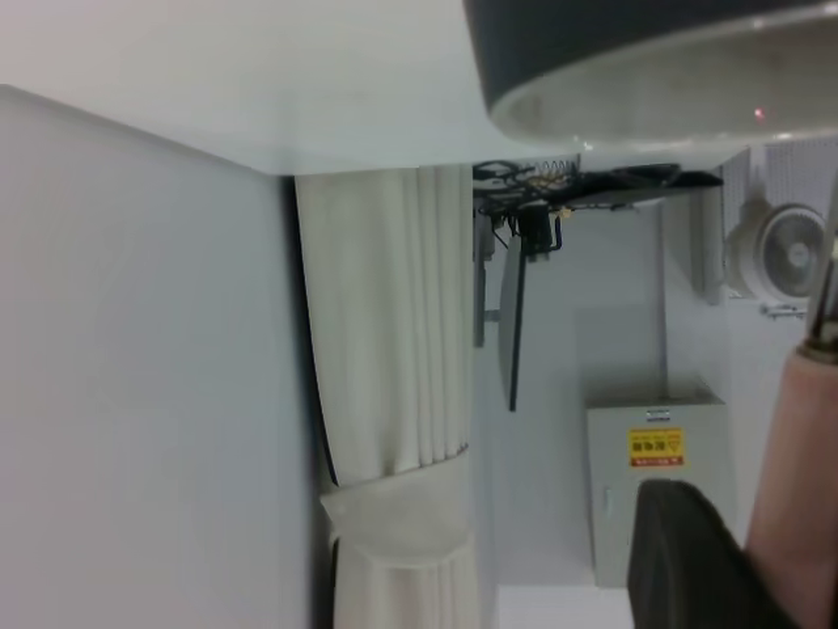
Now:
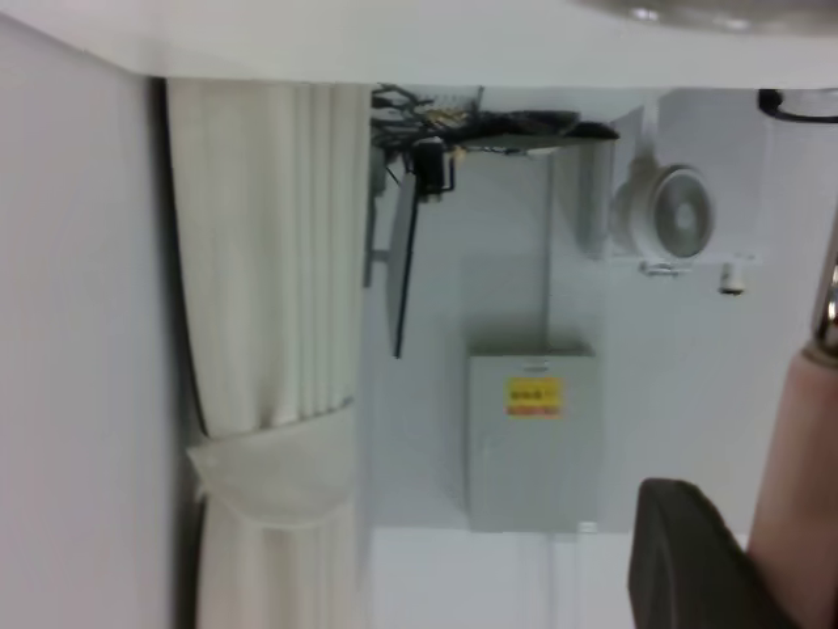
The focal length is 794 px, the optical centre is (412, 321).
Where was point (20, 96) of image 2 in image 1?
[184, 202]
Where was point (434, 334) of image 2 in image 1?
[549, 388]
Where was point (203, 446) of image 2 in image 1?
[334, 493]
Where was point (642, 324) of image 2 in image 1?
[767, 369]
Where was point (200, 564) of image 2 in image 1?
[336, 603]
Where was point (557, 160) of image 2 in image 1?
[665, 210]
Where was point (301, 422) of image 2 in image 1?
[421, 469]
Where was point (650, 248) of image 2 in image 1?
[763, 289]
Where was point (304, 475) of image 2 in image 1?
[425, 519]
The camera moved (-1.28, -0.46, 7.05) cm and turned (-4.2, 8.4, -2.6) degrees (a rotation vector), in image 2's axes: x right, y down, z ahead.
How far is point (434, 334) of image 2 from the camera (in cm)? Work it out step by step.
Match in image 1: (549, 388)
Lens distortion: small
Without the rotation = (549, 388) rotated by (4.2, -8.4, 2.6) degrees = (429, 332)
Disparity in x = 429 - 434 = -5 px, too small to triangulate
Estimated depth ≈ 252.1 cm
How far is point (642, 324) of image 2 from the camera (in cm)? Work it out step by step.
Match in image 1: (767, 369)
Lens distortion: small
Without the rotation = (767, 369) rotated by (4.2, -8.4, 2.6) degrees = (633, 322)
Disparity in x = 633 - 642 = -9 px, too small to triangulate
Estimated depth ≈ 243.5 cm
